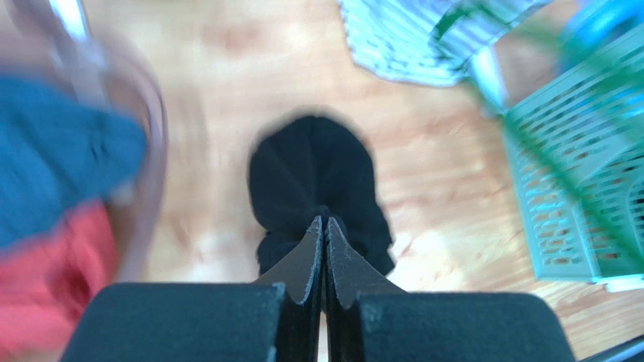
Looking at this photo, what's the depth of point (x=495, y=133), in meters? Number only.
0.519
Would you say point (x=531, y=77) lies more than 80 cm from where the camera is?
no
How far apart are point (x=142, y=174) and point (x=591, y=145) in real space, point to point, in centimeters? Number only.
50.9
